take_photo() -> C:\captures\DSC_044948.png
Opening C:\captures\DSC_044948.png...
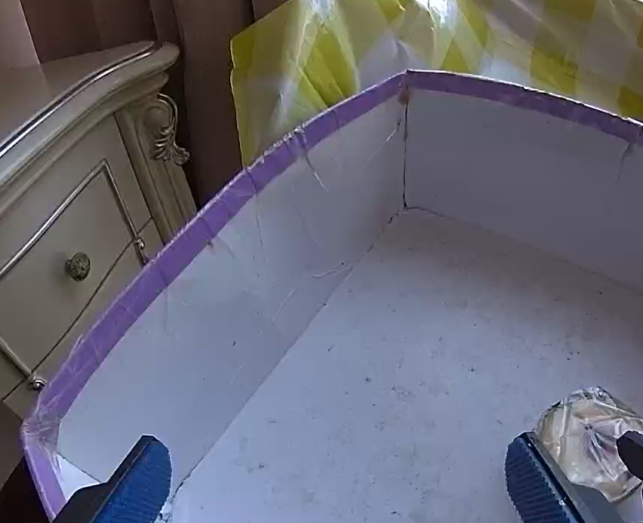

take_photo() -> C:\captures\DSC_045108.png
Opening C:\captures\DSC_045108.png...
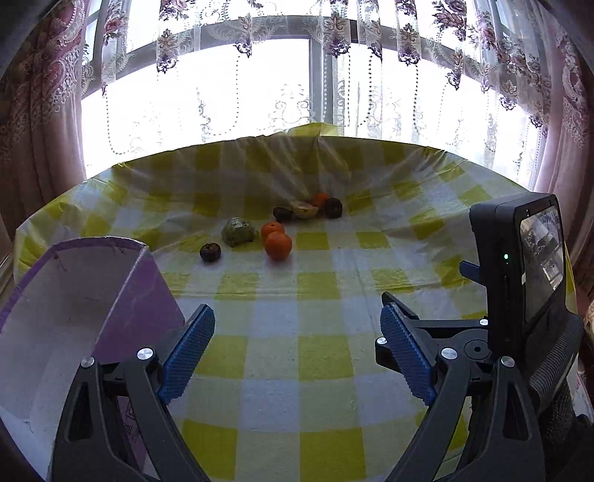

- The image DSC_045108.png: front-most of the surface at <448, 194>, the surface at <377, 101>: surface at <448, 194>
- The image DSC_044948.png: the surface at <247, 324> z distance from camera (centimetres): 24.6
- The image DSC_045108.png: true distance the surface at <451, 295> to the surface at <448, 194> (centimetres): 21.1
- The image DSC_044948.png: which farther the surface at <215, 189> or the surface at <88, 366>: surface at <215, 189>
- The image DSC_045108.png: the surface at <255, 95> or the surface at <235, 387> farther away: surface at <255, 95>
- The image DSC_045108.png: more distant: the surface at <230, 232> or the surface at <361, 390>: surface at <230, 232>
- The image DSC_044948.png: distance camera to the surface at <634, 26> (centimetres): 38.4
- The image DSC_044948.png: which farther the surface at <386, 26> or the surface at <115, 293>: surface at <115, 293>
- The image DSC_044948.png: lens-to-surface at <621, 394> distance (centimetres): 22.9
